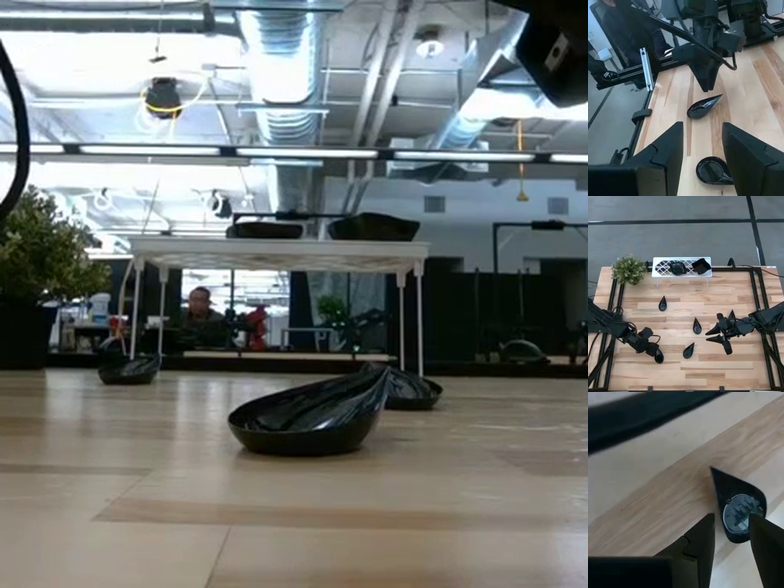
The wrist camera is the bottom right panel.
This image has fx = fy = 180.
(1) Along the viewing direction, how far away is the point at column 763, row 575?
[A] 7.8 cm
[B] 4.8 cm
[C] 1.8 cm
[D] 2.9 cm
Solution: [A]
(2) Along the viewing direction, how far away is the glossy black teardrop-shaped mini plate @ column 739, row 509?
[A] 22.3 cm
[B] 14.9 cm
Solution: [B]
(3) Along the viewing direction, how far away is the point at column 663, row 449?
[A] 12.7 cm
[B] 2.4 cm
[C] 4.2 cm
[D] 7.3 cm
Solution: [A]
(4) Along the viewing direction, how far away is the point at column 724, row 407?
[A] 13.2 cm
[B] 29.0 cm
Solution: [A]
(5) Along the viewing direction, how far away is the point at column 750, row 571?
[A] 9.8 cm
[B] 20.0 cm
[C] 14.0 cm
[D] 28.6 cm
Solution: [B]
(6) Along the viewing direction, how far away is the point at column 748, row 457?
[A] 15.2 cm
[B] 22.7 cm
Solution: [A]
